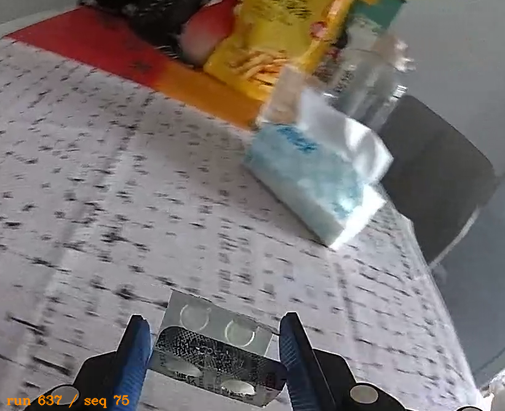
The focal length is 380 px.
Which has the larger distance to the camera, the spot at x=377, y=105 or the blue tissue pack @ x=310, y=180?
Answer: The spot at x=377, y=105.
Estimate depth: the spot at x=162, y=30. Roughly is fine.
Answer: 661mm.
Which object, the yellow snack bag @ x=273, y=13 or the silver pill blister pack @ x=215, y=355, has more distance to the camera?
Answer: The yellow snack bag.
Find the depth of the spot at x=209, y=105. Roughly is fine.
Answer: 511mm.
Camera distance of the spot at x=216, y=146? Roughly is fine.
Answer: 422mm.
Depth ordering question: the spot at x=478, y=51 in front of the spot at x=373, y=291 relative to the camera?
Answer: No.
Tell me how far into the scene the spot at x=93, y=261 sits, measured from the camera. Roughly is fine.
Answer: 214mm.
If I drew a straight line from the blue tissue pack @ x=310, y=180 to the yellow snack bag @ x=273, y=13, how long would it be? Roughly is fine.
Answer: 360mm.
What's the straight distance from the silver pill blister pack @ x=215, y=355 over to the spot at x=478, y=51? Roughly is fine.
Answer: 1159mm.
